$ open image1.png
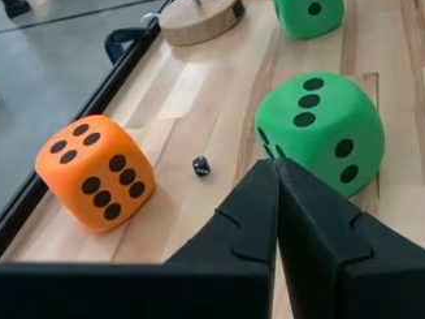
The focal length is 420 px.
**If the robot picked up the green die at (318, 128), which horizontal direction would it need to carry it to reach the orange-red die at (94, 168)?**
left

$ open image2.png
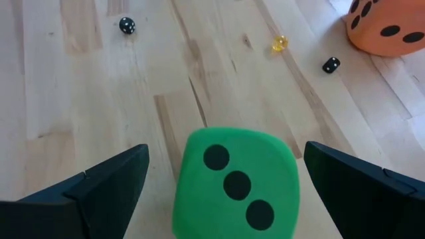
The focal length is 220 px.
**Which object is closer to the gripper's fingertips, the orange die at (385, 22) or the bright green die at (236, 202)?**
bright green die

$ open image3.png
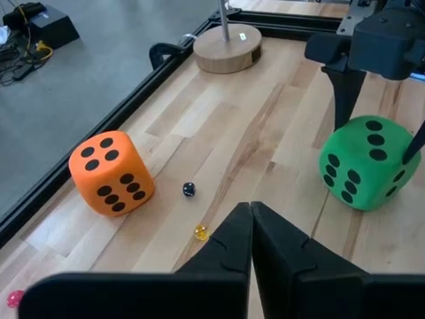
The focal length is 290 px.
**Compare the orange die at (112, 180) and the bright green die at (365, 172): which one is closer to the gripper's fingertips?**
bright green die

